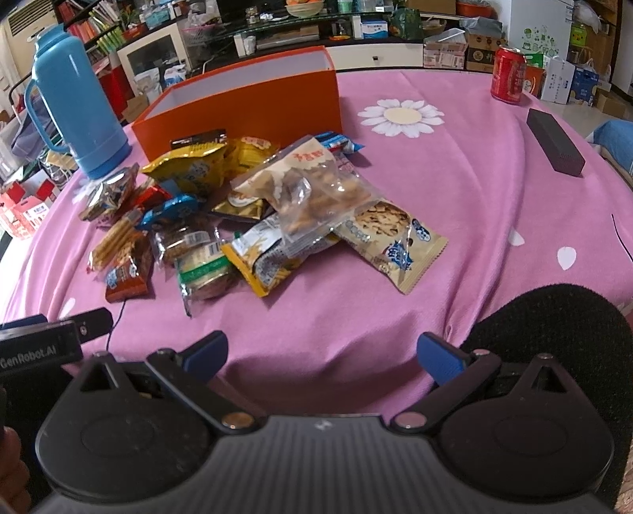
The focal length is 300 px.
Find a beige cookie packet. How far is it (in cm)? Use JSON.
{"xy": [391, 241], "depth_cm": 22.9}
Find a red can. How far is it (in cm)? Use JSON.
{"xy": [508, 73], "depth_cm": 37.7}
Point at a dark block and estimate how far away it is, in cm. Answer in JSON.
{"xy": [554, 140], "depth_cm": 29.2}
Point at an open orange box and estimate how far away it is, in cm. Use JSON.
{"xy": [245, 99], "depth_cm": 30.7}
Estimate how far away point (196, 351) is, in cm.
10.0
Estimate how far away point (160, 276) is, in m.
0.267
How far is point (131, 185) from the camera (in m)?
0.298
